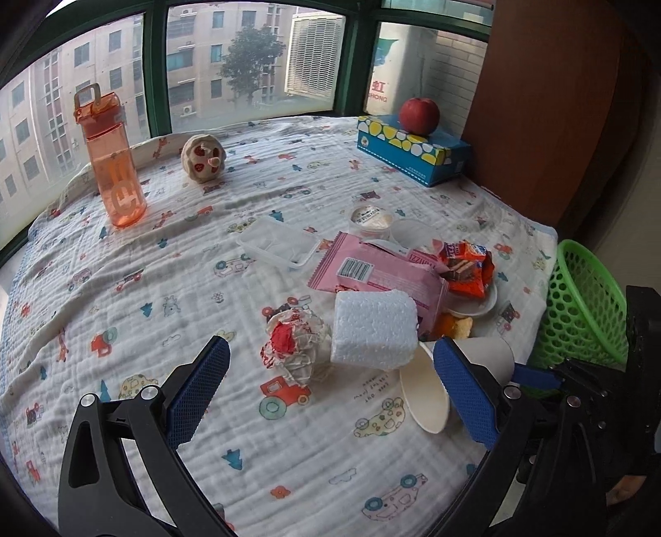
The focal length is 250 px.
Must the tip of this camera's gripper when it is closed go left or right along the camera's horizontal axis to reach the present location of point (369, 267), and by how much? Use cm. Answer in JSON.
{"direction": "right", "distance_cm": 3.5}

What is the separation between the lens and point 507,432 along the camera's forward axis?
0.05 metres

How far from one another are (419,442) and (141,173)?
0.66 metres

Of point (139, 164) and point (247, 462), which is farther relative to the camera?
point (139, 164)

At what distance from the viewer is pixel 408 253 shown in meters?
0.25

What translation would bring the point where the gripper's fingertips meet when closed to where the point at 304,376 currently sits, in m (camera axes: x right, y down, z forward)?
(-0.020, 0.046, 0.044)

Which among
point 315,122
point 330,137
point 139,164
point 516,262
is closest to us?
point 516,262

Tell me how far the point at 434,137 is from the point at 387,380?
1.579ft

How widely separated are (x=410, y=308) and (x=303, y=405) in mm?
115

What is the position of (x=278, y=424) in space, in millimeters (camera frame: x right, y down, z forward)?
(-43, 124, 170)

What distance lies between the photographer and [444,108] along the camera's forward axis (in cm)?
100.9

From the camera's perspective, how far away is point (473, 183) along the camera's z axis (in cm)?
51.4

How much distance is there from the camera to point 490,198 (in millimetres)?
479

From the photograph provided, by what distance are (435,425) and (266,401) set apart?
13.9cm

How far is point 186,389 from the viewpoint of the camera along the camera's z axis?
71 mm

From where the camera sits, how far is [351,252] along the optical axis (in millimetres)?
254

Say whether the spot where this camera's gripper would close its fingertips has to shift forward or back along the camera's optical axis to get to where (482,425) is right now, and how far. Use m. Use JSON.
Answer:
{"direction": "back", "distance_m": 0.068}

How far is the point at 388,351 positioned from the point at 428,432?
0.299 ft

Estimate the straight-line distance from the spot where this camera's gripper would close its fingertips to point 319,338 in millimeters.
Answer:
54

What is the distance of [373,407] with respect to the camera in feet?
0.62

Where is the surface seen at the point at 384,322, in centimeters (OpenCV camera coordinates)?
(3.7, 3.9, 17.7)

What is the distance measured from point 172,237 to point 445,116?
1286mm

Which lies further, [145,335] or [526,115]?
[526,115]

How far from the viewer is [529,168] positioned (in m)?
0.40

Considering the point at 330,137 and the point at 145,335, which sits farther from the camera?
the point at 330,137

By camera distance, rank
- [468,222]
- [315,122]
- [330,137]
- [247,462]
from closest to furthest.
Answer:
[247,462], [468,222], [330,137], [315,122]

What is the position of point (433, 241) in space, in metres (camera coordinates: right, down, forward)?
(0.130, -0.033, 0.310)
